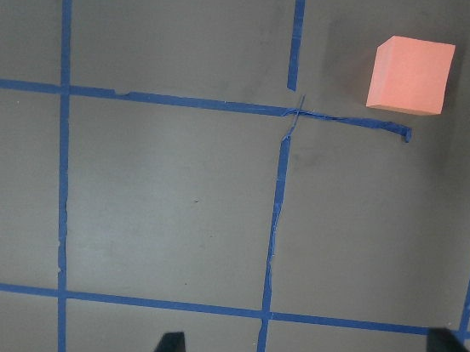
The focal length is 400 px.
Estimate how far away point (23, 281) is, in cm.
46.9
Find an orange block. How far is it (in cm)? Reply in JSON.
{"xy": [411, 69], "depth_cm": 36.3}
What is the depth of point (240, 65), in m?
0.420
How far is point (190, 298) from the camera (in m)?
0.470
